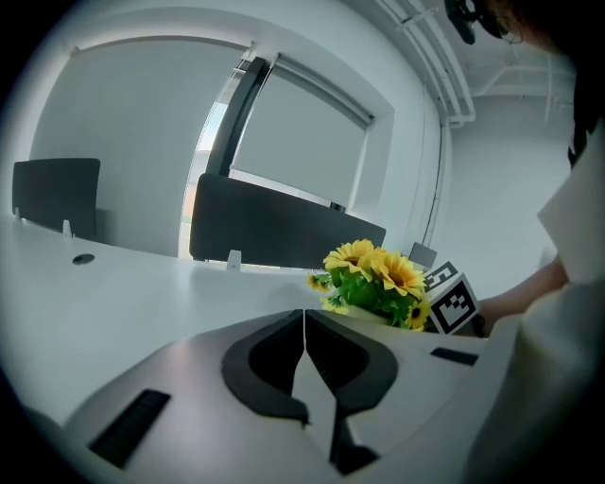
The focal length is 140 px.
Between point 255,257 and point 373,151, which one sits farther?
point 373,151

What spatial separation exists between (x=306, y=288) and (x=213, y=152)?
0.661 metres

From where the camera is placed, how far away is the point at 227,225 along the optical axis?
360 mm

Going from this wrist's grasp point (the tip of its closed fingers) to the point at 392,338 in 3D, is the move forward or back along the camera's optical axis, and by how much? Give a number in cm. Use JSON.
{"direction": "back", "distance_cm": 5.2}

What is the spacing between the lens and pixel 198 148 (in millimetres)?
458

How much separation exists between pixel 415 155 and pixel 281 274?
123.3 cm

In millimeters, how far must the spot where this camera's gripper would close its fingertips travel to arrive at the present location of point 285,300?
237

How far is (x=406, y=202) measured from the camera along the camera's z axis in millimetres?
865

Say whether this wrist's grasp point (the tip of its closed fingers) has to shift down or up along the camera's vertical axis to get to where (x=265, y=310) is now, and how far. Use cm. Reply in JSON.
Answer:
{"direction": "down", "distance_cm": 8.8}

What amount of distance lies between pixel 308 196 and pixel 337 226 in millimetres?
349

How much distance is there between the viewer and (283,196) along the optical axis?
40.2 centimetres

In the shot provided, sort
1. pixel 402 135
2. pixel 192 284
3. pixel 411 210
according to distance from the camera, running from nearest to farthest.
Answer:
pixel 192 284, pixel 402 135, pixel 411 210

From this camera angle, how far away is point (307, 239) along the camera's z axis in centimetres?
48.0

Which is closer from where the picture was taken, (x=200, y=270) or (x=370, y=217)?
(x=200, y=270)

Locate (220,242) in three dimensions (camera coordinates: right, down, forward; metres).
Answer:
(-0.227, 0.003, 0.365)

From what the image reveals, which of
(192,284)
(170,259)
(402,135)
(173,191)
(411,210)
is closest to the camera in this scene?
(192,284)

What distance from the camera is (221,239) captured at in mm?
364

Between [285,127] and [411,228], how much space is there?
1172mm

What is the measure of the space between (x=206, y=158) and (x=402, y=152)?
1.088 m

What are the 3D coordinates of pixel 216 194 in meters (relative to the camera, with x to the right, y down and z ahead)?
(-0.221, -0.122, 0.327)

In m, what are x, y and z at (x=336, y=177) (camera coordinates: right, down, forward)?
(0.193, -0.374, 0.776)

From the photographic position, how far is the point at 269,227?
414 millimetres

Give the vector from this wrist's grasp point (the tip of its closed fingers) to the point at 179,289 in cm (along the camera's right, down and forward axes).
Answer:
(-26.4, 4.7, 12.3)

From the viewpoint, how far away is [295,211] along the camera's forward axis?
1.415ft

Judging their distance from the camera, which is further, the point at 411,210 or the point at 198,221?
the point at 411,210

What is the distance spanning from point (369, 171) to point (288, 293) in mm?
821

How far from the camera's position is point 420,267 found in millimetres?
536
